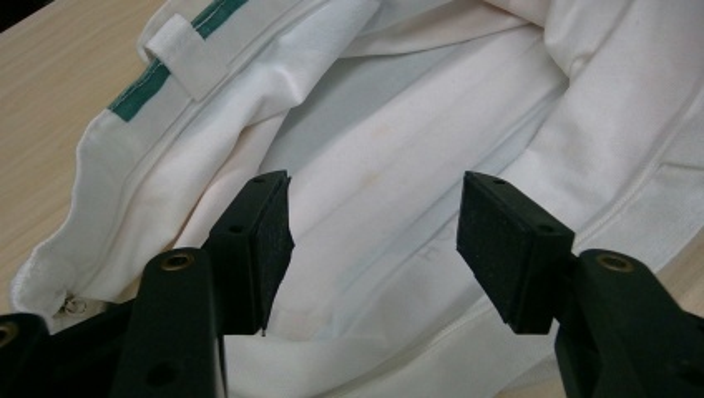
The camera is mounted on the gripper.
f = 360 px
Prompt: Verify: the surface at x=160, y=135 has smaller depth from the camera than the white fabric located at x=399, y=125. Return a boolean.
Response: true

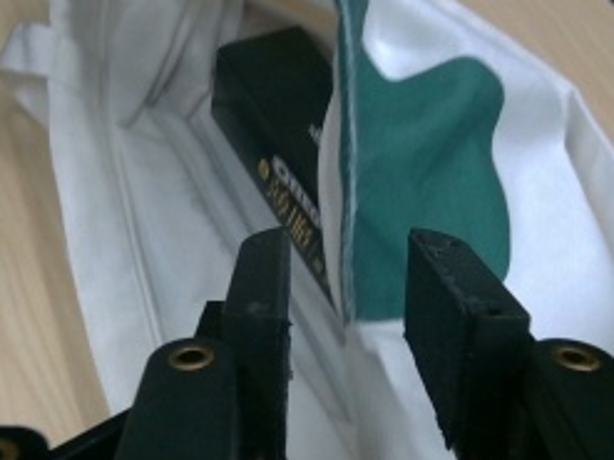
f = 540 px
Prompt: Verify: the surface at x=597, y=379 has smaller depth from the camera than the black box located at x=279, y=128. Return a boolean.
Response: true

